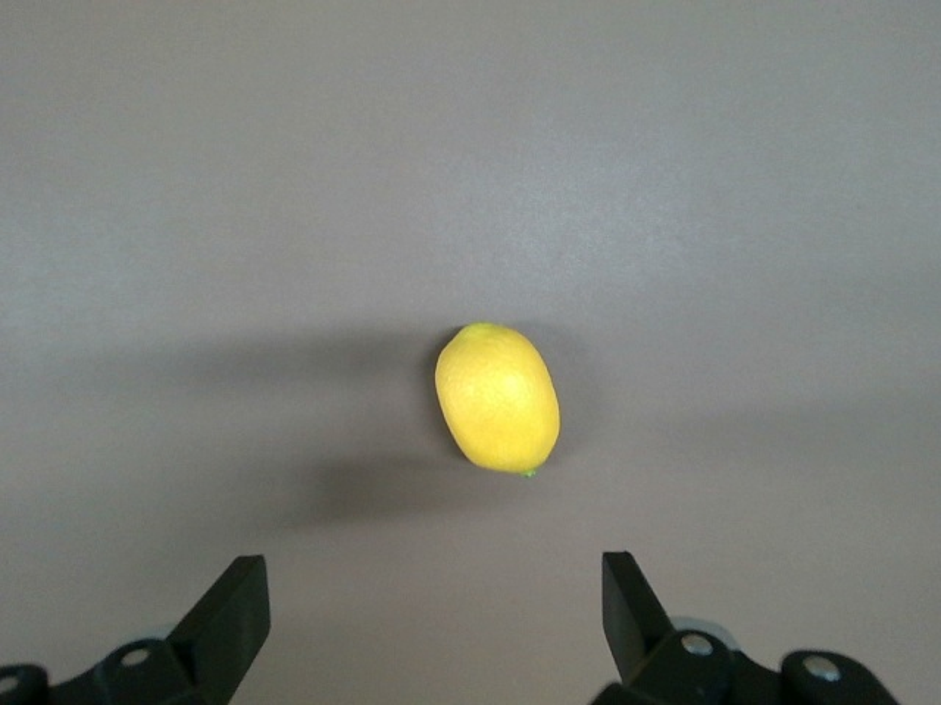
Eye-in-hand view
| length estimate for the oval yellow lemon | 84 mm |
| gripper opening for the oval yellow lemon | 59 mm |
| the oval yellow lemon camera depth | 284 mm |
